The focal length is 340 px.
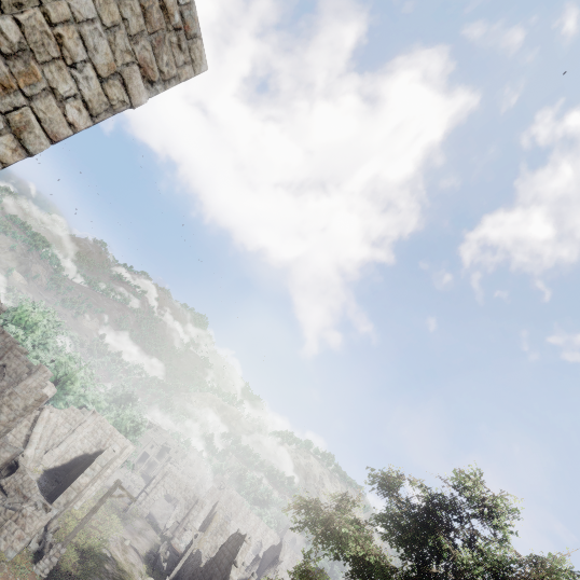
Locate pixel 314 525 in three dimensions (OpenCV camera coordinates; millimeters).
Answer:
(704, 7444, 10782)

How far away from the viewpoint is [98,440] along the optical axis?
3307cm

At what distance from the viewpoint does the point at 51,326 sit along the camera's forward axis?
44482 millimetres

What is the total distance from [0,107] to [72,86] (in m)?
0.91

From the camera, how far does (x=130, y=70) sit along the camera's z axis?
488 centimetres

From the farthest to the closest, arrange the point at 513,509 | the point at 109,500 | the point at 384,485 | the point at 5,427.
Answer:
1. the point at 109,500
2. the point at 5,427
3. the point at 384,485
4. the point at 513,509

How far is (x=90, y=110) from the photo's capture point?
4651mm

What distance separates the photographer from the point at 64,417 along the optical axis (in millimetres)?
32769

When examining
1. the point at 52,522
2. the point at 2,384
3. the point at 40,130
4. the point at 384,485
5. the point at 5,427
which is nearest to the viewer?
the point at 40,130

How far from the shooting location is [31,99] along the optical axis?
407 centimetres

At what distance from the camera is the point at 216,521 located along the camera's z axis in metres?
36.8

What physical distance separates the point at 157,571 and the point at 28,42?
3703cm

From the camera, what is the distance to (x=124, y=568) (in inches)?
929

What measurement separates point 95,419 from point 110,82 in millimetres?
37237

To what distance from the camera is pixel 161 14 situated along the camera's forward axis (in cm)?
497

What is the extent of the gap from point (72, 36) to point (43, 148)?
1.41 metres

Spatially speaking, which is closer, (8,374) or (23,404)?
(23,404)

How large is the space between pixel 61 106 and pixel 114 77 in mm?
878

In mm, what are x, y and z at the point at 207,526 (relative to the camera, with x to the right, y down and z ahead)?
(-9101, 25667, 36267)

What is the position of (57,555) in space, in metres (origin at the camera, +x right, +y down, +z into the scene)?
(-11.32, 12.91, 15.75)

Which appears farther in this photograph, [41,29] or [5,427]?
[5,427]

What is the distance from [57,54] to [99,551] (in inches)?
1172
